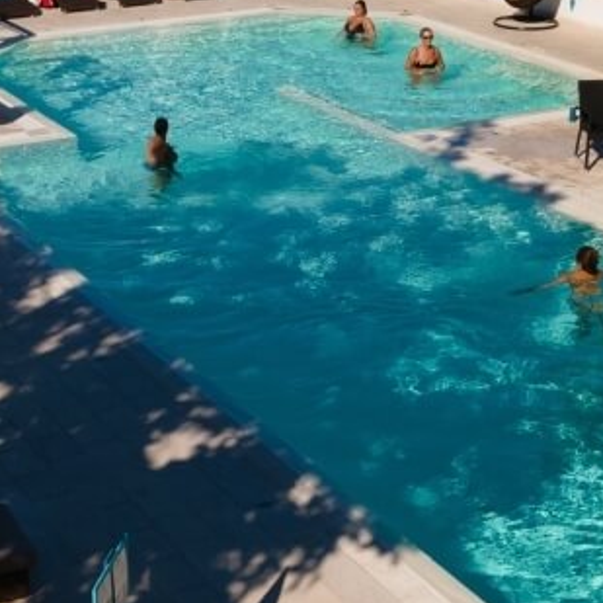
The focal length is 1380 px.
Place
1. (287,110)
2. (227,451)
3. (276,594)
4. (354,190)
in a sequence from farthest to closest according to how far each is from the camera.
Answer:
(287,110)
(354,190)
(227,451)
(276,594)

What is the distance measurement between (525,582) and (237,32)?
17.6 meters

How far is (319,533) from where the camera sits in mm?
9562

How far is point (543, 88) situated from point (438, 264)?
726cm

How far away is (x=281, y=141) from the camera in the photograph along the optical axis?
19.5 metres

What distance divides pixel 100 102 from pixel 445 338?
9674mm

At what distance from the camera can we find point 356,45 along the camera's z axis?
24.8 meters

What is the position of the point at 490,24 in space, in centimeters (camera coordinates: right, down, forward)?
(339, -497, 2538)

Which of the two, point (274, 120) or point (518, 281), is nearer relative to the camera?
point (518, 281)

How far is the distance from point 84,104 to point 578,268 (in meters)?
10.1

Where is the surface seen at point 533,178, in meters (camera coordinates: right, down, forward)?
(2.85, -1.50, 17.24)

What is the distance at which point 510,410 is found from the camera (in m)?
12.5

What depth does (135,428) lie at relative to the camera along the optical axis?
36.0 ft

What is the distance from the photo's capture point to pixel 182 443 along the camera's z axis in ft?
35.3

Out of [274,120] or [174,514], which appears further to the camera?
[274,120]

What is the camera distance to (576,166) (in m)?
17.7

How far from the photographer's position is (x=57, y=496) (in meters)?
9.86

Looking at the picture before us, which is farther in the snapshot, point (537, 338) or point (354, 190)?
point (354, 190)

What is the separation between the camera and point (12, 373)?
11.9m

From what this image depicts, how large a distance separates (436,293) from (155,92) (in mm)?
8820

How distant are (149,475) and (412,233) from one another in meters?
6.92

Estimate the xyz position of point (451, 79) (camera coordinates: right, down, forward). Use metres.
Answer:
(2.41, -3.57, 22.60)

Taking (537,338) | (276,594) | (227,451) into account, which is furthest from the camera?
(537,338)
